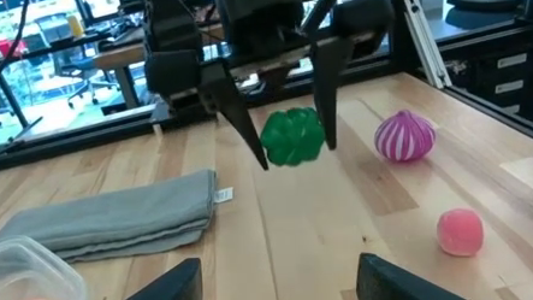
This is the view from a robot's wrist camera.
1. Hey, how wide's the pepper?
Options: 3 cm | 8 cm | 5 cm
5 cm
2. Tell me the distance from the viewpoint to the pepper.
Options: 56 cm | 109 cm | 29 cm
29 cm
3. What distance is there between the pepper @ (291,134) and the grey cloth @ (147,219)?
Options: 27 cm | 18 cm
18 cm
